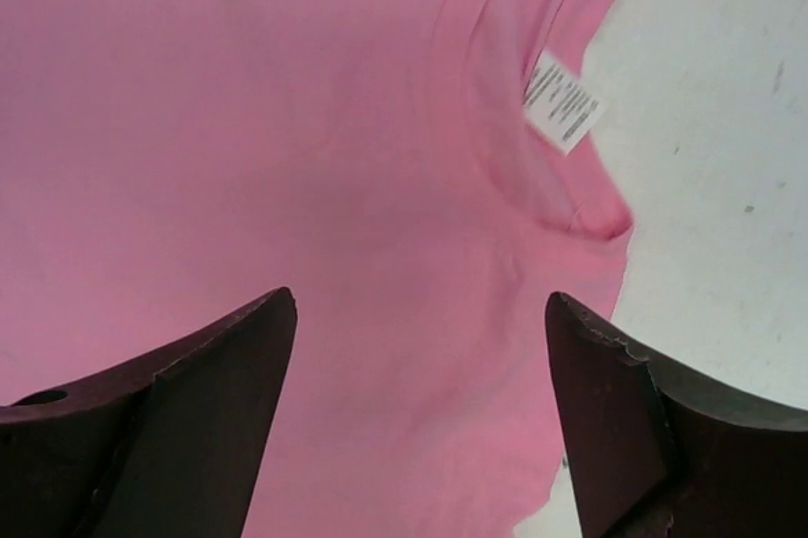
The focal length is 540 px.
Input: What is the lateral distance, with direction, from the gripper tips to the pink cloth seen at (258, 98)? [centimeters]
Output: Left: 8.1 cm
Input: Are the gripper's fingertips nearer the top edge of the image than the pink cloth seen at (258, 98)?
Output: No
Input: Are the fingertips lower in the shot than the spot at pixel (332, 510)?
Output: No
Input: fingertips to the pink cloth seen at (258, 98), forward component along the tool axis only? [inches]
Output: About 5.2 in
